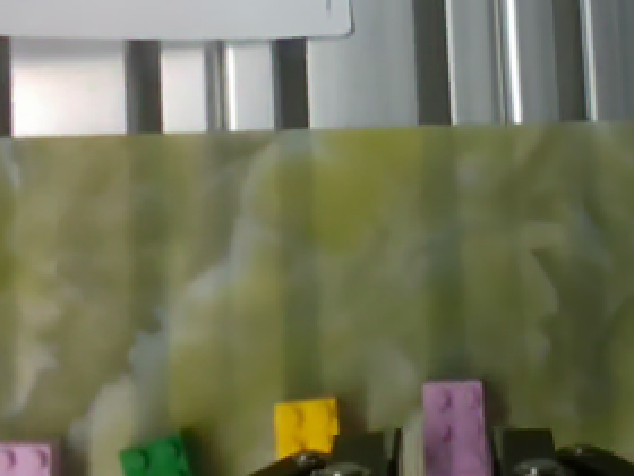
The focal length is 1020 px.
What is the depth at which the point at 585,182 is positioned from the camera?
27.9 centimetres

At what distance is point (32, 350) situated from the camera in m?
0.29

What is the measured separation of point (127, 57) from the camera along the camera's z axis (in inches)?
11.42

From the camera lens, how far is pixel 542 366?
0.28 metres

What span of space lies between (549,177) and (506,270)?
0.03 m

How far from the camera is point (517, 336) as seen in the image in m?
0.28

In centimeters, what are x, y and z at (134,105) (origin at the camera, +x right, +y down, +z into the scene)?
(-5.0, -3.7, 29.0)

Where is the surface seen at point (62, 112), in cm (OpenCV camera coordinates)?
(-6.9, -3.5, 29.1)

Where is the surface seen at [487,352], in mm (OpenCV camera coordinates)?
(47, 32, 281)

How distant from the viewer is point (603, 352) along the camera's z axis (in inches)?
10.95

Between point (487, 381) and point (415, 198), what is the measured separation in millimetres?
54

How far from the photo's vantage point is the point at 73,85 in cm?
29.1

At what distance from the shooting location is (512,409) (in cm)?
28.0

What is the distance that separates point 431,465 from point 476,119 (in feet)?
0.31

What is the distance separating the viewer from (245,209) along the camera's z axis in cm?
28.5

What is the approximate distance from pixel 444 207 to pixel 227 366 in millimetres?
73

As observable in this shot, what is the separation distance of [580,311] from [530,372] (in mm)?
22

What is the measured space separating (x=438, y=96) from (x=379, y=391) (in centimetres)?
8.3
